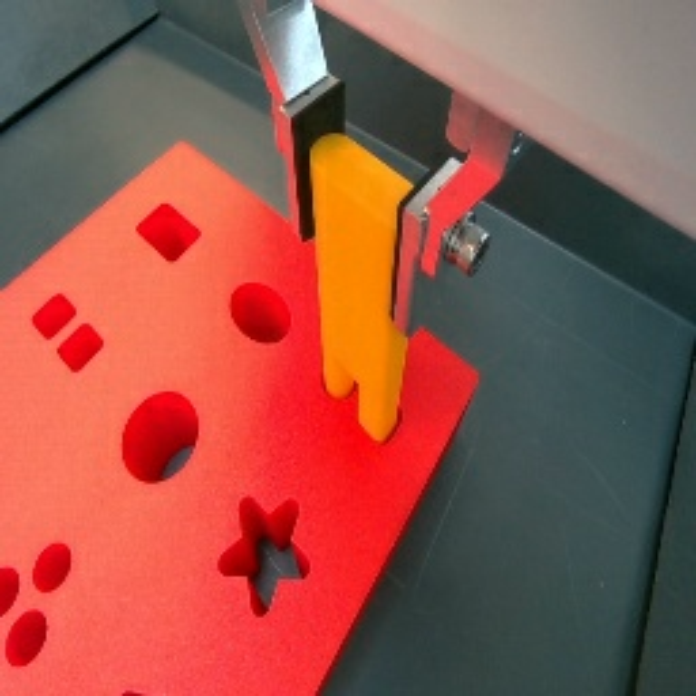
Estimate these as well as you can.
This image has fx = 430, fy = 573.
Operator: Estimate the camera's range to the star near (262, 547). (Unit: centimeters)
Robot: In camera coordinates, the star near (262, 547) has a depth of 21.9 centimeters.
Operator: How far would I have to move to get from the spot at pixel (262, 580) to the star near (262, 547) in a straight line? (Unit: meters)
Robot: The 3D distance between the spot at pixel (262, 580) and the star near (262, 547) comes to 0.012 meters.
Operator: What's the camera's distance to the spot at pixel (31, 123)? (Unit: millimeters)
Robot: The distance from the camera to the spot at pixel (31, 123) is 371 millimeters.
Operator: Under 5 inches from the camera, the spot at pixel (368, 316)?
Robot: Nope
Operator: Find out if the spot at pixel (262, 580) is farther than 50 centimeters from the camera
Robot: Nope
